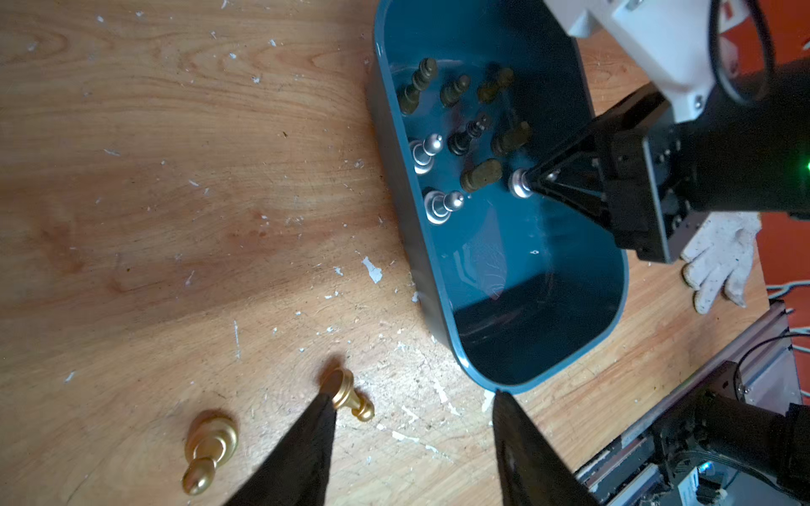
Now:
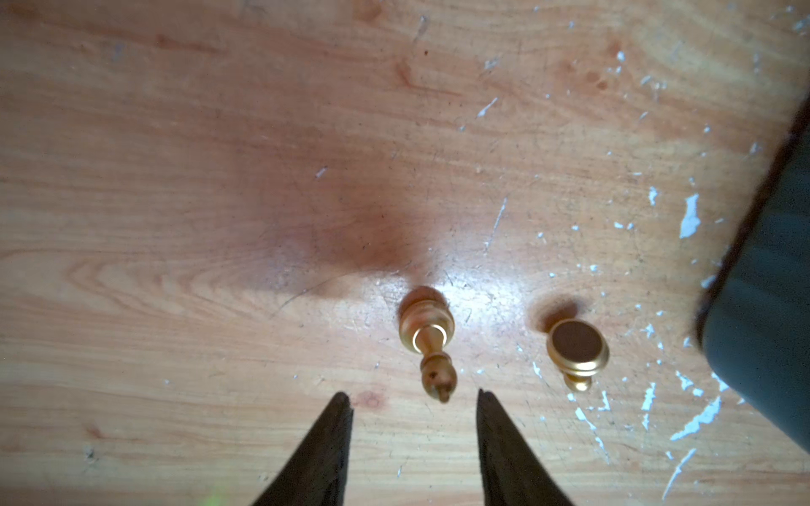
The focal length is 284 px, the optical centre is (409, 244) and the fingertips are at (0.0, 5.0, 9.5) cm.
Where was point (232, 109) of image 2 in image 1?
out of view
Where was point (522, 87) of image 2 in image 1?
[208, 257]
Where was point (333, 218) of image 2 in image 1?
[94, 403]
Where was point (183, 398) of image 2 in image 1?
out of view
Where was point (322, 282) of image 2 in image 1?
[103, 459]
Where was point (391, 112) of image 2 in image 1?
[116, 312]
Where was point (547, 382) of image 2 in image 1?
[353, 427]
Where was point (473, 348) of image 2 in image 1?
[272, 436]
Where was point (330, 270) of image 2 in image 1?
[107, 444]
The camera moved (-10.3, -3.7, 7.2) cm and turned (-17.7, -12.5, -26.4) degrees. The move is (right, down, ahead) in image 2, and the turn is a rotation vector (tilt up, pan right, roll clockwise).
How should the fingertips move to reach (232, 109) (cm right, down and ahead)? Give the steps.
In image 1: out of view, so can't triangulate
Depth by eye ~ 9.8 cm
Right of the camera ~ -6.1 cm
Down from the camera ~ -4.4 cm
From the fingertips = (right, down, depth) - fingertips = (-6.1, -4.4, 9.8) - (0.0, 5.0, 9.5) = (-6.1, -9.4, 0.3) cm
Would closing now pinch that exact spot? no
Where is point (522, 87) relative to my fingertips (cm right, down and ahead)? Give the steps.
In image 1: (208, 257)
Lens distortion: small
Without the rotation = (208, 257) rotated by (17.7, 12.5, 26.4) degrees = (310, 99)
Parallax in x = 310 - 522 = -212 px
Pixels from centre = 310 - 409 = -99 px
Depth = (focal length * move right - pixels from centre * move ahead) / parallax = (284 * (-10.3) - (-99) * 7.2) / (-212) = (-2925.2 - (-712.8)) / (-212) = -2212.4 / (-212) = 10.4 cm
Right of the camera ~ 4.2 cm
Down from the camera ~ -5.4 cm
From the fingertips = (right, down, depth) - fingertips = (4.2, -5.4, 10.4) - (0.0, 5.0, 9.5) = (4.2, -10.4, 0.9) cm
Would closing now pinch that exact spot? no
